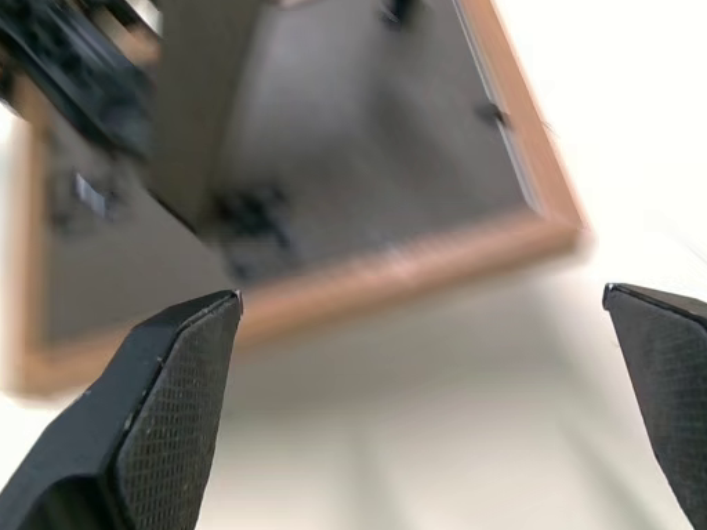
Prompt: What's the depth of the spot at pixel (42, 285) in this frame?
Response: 18.8 cm

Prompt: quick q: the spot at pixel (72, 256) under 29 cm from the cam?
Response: Yes

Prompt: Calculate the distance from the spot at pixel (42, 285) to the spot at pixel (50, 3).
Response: 9.4 cm

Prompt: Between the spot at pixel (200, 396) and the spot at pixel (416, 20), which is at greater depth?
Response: The spot at pixel (416, 20)

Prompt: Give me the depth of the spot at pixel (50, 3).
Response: 18.0 cm

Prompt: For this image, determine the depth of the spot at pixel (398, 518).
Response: 19.6 cm

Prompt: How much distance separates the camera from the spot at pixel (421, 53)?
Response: 18.5 cm

